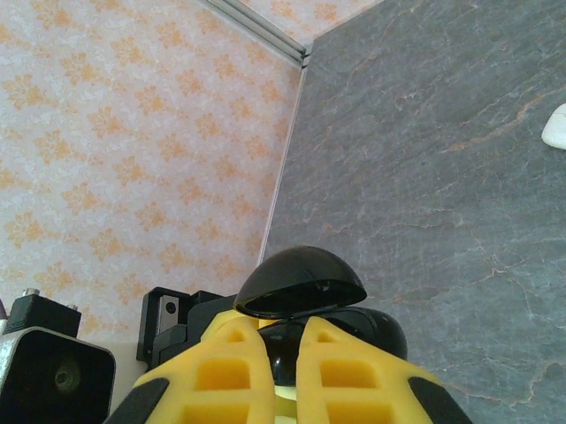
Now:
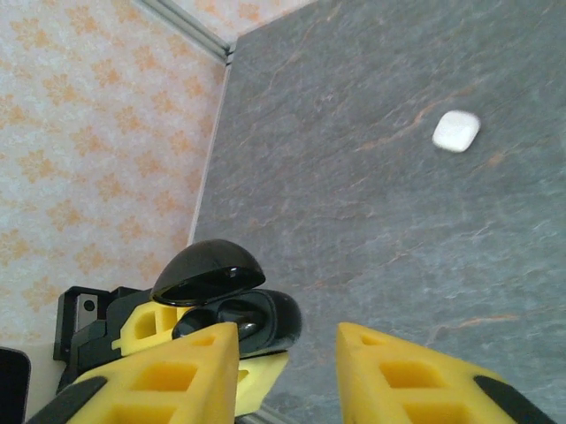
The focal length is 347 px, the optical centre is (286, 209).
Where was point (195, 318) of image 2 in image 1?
moved
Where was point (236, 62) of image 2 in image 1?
[312, 64]
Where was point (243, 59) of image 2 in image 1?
[319, 61]
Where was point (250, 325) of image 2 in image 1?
moved
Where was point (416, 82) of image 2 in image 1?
[520, 71]
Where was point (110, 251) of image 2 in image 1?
[189, 251]
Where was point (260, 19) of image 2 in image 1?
[337, 19]
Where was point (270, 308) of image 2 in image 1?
moved
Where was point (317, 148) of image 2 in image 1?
[398, 150]
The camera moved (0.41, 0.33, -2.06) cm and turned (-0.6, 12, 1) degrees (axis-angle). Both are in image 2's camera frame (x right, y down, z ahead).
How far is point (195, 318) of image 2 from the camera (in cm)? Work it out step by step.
Match in image 1: it moved, so can't triangulate
Depth by eye ≈ 12.3 cm
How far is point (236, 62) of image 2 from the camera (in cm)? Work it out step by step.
Match in image 1: (312, 64)
Lens distortion: small
With the camera's turn undone = (312, 64) rotated by (0.6, -12, -1) degrees = (236, 59)
Disparity in y = 59 - 62 = -3 px, too small to triangulate
Depth by eye ≈ 77.6 cm
